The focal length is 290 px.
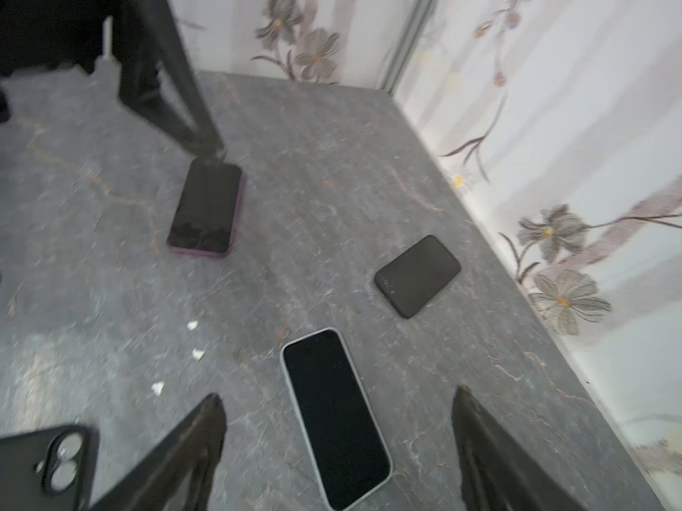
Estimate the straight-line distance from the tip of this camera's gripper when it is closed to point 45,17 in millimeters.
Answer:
187

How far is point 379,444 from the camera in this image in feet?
1.005

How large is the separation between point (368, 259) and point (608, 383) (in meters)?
0.406

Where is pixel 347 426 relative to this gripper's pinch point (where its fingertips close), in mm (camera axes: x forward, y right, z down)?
(207, 9, 118)

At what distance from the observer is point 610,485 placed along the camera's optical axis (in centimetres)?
37.4

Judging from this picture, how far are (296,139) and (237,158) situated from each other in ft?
0.390

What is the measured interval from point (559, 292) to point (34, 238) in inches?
28.30

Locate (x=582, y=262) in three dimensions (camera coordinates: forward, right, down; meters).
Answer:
(0.461, 0.378, 0.010)

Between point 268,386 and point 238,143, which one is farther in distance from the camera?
point 238,143

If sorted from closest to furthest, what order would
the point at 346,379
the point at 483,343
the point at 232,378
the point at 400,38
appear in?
the point at 232,378
the point at 346,379
the point at 483,343
the point at 400,38

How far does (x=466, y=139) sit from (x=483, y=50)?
150mm

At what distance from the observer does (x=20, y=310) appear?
0.869ft

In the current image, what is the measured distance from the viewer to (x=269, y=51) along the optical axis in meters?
0.589

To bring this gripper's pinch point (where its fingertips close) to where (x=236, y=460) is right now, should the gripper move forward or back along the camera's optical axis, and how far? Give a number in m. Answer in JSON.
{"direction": "forward", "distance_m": 0.168}

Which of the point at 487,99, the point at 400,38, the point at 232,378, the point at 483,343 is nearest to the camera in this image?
the point at 232,378

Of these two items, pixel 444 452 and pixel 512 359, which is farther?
pixel 512 359

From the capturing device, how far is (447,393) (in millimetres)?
364

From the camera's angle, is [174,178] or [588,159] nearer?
[174,178]

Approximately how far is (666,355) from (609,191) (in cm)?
21.8

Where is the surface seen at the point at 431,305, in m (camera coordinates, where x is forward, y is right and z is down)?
(0.425, 0.131, 0.067)

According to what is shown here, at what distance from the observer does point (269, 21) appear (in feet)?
1.794

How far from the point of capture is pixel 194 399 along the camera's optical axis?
275 mm

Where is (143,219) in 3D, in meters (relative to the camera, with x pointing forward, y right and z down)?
(0.346, -0.241, -0.042)

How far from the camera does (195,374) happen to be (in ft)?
0.937

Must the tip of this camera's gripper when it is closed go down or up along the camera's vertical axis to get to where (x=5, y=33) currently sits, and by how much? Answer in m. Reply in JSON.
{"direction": "up", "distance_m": 0.133}

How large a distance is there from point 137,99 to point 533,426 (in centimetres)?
51.1

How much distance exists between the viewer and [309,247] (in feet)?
1.331
